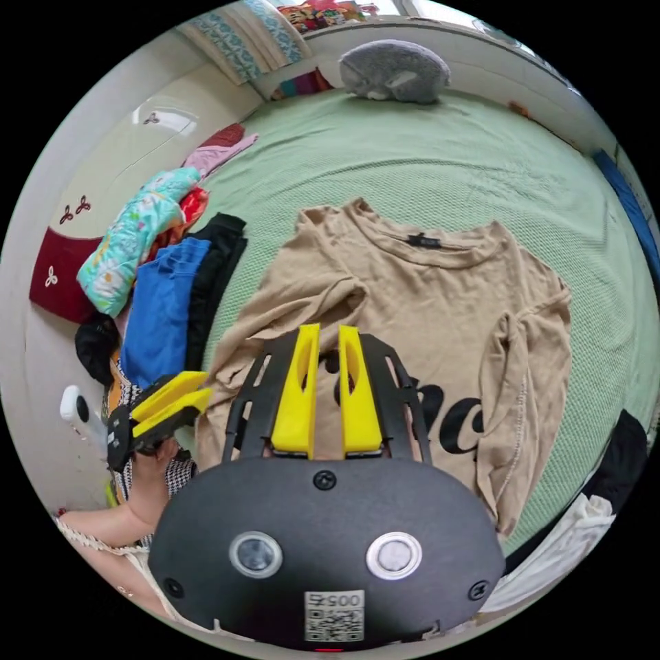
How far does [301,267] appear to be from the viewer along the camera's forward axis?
0.264 metres

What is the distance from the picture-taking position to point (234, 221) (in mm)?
287

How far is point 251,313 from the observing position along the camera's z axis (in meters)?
0.263

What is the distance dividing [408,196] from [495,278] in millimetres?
177

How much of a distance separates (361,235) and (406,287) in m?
0.099

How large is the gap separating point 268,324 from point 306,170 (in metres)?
0.350

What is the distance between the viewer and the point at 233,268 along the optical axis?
310 mm

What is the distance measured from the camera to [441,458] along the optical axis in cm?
16.3

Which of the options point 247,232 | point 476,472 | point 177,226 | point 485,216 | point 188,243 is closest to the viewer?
point 476,472

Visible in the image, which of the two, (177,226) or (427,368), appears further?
(177,226)

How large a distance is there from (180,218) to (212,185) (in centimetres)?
20.2

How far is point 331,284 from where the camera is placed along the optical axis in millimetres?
234

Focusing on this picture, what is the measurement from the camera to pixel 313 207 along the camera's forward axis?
0.913 ft

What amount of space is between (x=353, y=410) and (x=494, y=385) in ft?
0.613

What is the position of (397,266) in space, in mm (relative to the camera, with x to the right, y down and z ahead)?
(81, -83, 220)

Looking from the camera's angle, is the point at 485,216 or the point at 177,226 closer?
the point at 485,216

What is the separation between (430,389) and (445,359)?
0.119 ft

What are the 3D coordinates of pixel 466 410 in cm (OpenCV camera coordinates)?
(14.4, 8.2, 16.5)

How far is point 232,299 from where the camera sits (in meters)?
0.300

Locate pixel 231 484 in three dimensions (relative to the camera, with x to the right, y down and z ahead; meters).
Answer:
(-0.029, 0.044, 0.041)

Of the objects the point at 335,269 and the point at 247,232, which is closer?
the point at 335,269

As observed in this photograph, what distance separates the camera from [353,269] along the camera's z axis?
24.0 cm

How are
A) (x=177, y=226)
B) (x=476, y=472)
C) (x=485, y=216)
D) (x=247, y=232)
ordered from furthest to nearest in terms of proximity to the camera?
(x=177, y=226) > (x=247, y=232) > (x=485, y=216) > (x=476, y=472)
